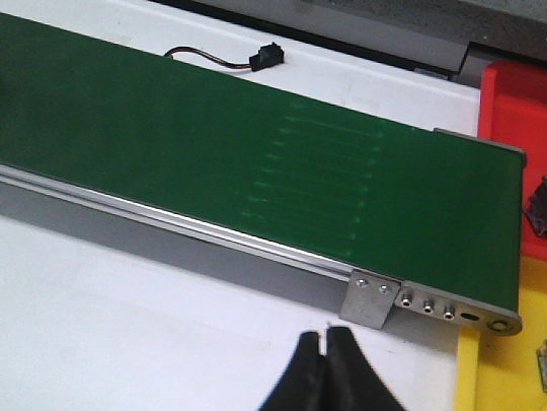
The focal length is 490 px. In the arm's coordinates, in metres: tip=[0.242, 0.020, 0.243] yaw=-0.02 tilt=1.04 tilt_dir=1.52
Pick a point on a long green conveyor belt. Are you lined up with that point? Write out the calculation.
Long green conveyor belt: at (392, 200)
Spot straight below the gripper: below the image
Offset right in the image ≈ 0.058 m
Offset up in the image ≈ 0.200 m
Image right, in the arm's axes = (cos(yaw), sin(yaw)) = (cos(-0.02), sin(-0.02)) = (1.000, -0.020)
Image up, in the arm's axes = (-sin(yaw), cos(yaw)) = (0.020, 1.000)
Move = offset right · image right + offset up · image up = 0.058 · (1.000, -0.020) + 0.200 · (0.020, 1.000) = (0.062, 0.199) m
New position = tip + move = (0.242, 0.020) + (0.062, 0.199) = (0.304, 0.219) m
Distance to move = √(0.062² + 0.199²) = 0.208 m
Lined up (within 0.02 m)? 0.208 ≥ 0.02, so no
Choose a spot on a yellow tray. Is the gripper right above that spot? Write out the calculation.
Yellow tray: at (498, 395)
Spot straight below the gripper: below the image
Offset right in the image ≈ 0.133 m
Offset up in the image ≈ 0.084 m
Image right, in the arm's axes = (cos(yaw), sin(yaw)) = (cos(-0.02), sin(-0.02)) = (1.000, -0.020)
Image up, in the arm's axes = (-sin(yaw), cos(yaw)) = (0.020, 1.000)
Move = offset right · image right + offset up · image up = 0.133 · (1.000, -0.020) + 0.084 · (0.020, 1.000) = (0.135, 0.081) m
New position = tip + move = (0.242, 0.020) + (0.135, 0.081) = (0.377, 0.101) m
Distance to move = √(0.135² + 0.081²) = 0.157 m
Lined up (within 0.02 m)? 0.157 ≥ 0.02, so no
